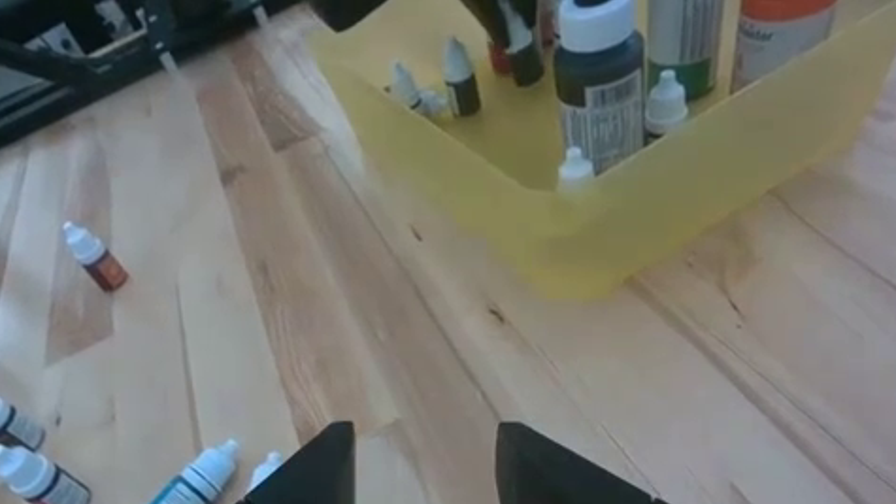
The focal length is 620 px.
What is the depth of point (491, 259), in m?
0.299
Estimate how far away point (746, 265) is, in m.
0.250
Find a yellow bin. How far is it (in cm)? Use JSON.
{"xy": [578, 240], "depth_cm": 23.2}
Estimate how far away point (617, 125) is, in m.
0.266
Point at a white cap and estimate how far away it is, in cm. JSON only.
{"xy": [595, 25], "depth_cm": 23.7}
